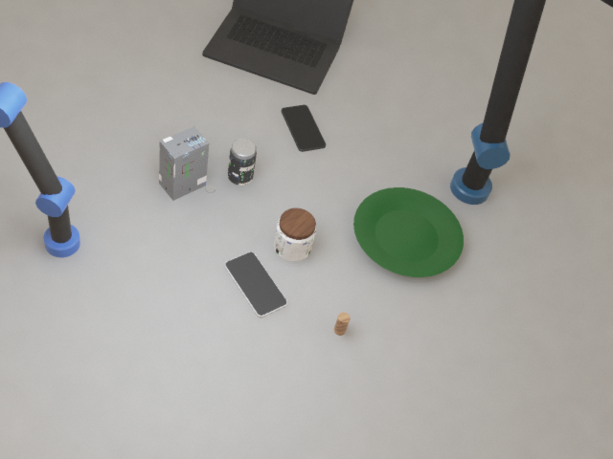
Of the box seen at column 183, row 163 and the phone seen at column 303, row 128, nearest the camera position is the box.
Seen from the camera, of the spot at pixel column 541, row 53 and the jar seen at column 241, row 162 the further one is the spot at pixel column 541, row 53.
From the jar seen at column 241, row 162 to the box seen at column 183, row 163 it is 0.14 metres.
In camera coordinates, the spot at pixel column 288, row 52 has a depth of 2.26 metres.
